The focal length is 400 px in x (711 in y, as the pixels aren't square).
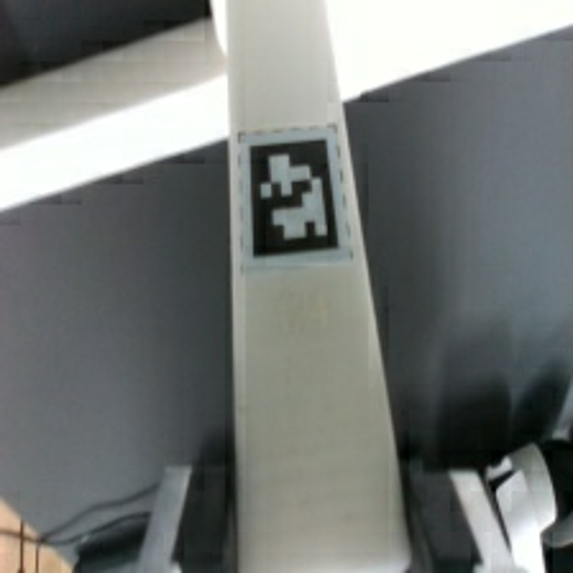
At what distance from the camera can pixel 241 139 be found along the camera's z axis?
101 mm

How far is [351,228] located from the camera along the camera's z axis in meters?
0.094

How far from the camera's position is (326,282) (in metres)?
0.090

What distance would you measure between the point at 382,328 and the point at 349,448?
28.6cm

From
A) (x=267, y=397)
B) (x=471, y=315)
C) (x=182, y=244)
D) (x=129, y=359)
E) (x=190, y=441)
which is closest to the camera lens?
(x=267, y=397)

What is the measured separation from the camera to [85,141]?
0.199m

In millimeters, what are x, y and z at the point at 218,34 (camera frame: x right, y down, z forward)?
(-36, -70, 204)

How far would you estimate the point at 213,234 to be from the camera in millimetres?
281

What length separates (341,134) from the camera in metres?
0.103

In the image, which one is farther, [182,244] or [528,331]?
[528,331]

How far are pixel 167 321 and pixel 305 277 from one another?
0.819ft

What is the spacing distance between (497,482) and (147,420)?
0.407 metres

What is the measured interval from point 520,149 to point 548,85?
0.030m

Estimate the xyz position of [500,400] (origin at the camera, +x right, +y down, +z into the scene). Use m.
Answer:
(0.230, 0.073, 0.445)

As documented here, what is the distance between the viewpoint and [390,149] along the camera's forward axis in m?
0.266

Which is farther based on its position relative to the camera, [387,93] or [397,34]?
[387,93]

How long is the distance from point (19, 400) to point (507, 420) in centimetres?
49.7

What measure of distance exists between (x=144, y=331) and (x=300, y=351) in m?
0.263

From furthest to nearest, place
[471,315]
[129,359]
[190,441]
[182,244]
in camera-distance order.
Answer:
[190,441], [471,315], [129,359], [182,244]

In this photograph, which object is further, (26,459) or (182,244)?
(26,459)

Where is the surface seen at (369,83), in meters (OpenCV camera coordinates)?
(0.040, -0.057, 0.206)

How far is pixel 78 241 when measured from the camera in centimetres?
27.1

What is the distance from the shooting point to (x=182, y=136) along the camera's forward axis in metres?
0.205
